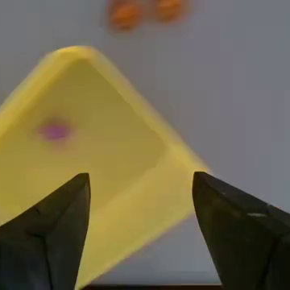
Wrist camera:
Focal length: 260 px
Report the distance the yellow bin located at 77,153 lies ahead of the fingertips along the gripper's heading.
~4.3 inches.

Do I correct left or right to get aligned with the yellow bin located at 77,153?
Left.

